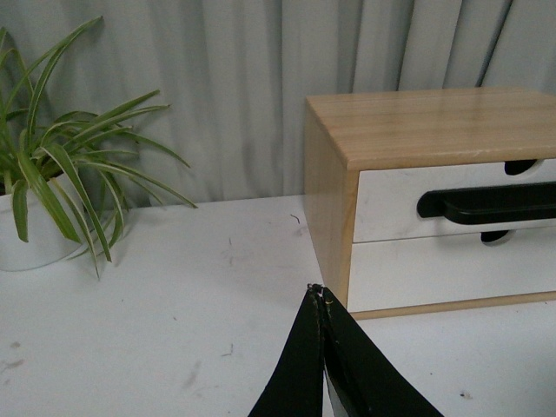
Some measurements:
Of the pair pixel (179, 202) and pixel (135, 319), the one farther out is pixel (179, 202).
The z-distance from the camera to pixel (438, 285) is 39.8 centimeters.
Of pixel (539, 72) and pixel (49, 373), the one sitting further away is pixel (539, 72).
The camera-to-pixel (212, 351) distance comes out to 38.7 centimeters.
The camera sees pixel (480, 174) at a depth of 32.4 centimeters.
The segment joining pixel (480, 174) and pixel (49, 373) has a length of 48.4 centimeters.
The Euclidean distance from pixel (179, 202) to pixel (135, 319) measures 28.1 centimeters.
